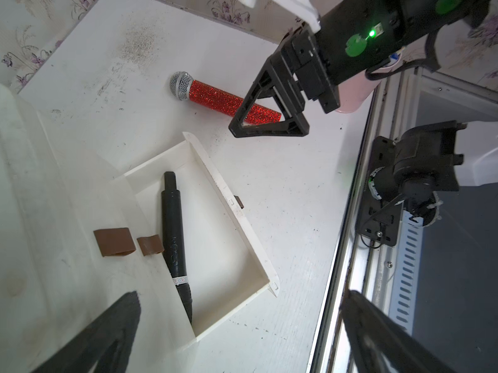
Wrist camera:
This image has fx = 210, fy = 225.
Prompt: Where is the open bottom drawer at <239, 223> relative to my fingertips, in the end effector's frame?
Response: 0.2 inches to the left; 3.9 inches down; 7.4 inches forward.

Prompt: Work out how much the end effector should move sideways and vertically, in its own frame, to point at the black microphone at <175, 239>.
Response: 4.1 inches to the left; 5.3 inches down.

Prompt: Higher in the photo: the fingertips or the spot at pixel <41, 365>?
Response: The fingertips.

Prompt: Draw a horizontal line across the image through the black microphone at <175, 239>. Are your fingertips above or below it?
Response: Below.

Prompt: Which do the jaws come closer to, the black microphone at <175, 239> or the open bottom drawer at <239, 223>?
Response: The open bottom drawer.

